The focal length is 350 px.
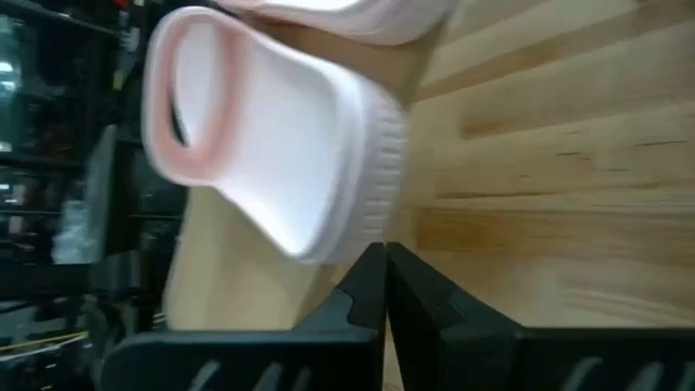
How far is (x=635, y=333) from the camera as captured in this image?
36 mm

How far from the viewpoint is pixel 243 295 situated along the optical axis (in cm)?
24.6

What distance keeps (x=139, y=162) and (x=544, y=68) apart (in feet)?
3.619

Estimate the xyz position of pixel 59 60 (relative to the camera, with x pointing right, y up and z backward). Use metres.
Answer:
(-2.465, 1.139, -2.906)

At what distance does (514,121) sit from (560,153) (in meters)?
0.043

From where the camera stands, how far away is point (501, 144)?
26.7cm

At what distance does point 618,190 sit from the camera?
8.20 inches

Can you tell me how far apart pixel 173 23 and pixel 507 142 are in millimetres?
238

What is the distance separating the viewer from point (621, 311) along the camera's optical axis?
0.661 ft

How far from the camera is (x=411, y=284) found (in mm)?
76

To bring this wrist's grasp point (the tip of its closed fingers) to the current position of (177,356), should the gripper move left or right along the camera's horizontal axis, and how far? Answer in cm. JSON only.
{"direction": "left", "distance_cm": 2.8}

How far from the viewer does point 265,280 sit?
22.8cm

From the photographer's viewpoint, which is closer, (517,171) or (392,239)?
(517,171)

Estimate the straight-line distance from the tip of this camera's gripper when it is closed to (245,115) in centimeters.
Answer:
12.8

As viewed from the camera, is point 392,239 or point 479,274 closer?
point 479,274

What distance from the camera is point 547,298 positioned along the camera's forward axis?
0.760 feet

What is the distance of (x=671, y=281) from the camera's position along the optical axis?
18.7cm

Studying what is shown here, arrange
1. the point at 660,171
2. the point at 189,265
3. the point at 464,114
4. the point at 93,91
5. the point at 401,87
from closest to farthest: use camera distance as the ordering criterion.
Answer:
the point at 401,87 → the point at 660,171 → the point at 464,114 → the point at 189,265 → the point at 93,91

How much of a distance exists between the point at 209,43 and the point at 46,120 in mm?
3725

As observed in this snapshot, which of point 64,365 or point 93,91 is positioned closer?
point 64,365

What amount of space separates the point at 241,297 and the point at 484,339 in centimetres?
23.1

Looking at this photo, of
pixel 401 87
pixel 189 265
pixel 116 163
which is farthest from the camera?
pixel 116 163

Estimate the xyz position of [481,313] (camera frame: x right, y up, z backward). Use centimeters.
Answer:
(2.3, -2.1, -6.4)

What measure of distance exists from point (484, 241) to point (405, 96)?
0.541ft

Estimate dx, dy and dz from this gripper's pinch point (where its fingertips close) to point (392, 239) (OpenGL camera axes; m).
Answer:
(0.026, -0.023, -0.233)

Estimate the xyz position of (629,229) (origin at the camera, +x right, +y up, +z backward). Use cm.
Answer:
(16.0, -1.9, -20.2)

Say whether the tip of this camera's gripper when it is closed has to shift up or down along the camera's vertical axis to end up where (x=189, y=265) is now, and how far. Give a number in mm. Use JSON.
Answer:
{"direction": "down", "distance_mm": 47}
